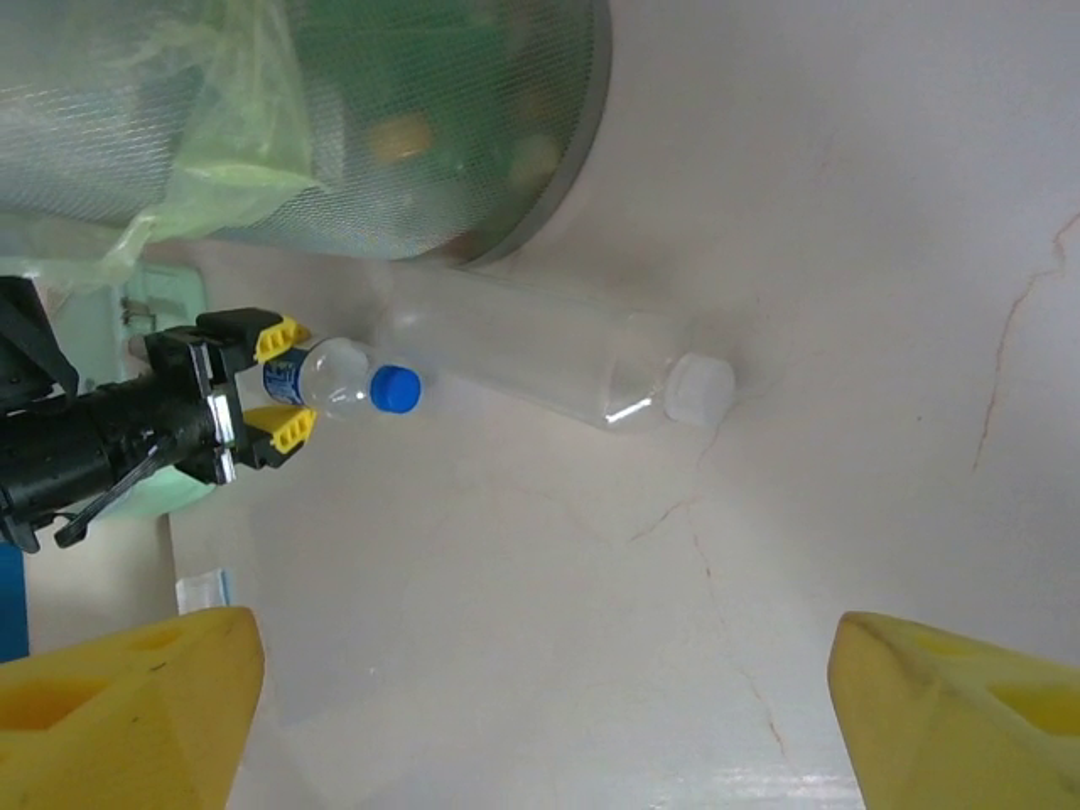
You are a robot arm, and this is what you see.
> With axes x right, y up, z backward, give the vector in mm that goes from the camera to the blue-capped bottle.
(-126, 17, -425)
